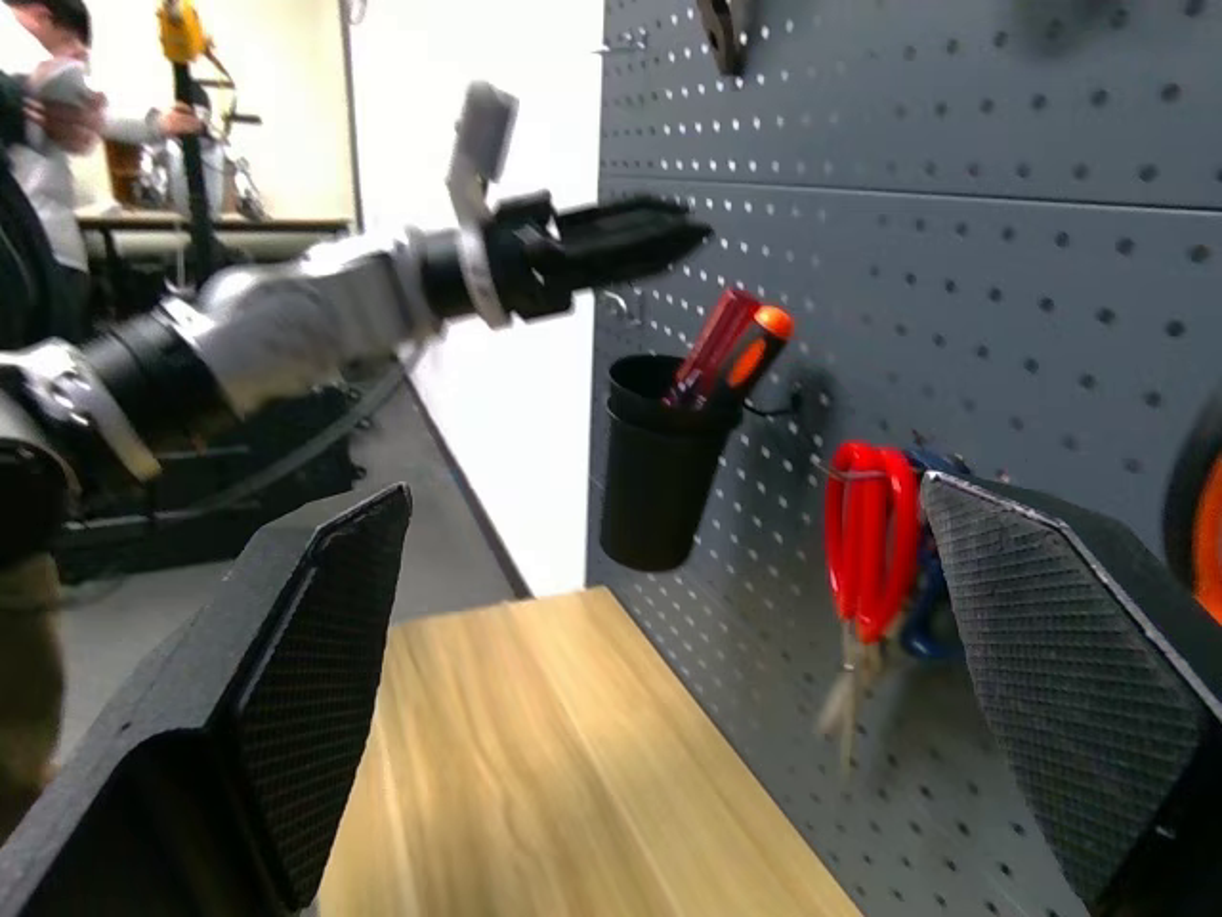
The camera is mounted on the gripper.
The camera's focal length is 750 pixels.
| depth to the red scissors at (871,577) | 0.311 m |
